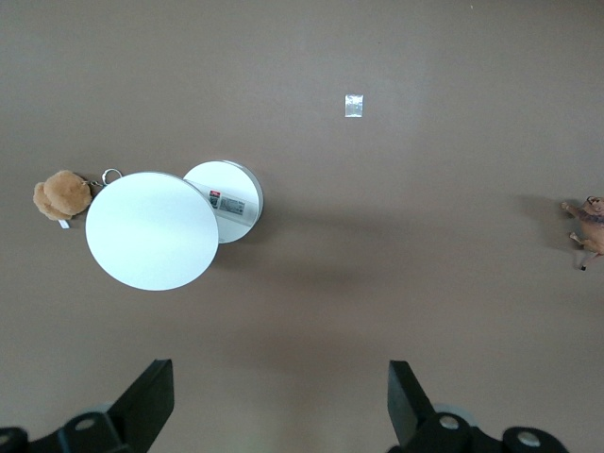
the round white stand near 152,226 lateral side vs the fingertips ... left
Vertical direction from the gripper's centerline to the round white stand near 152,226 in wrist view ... up
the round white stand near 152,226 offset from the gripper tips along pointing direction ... 18 cm
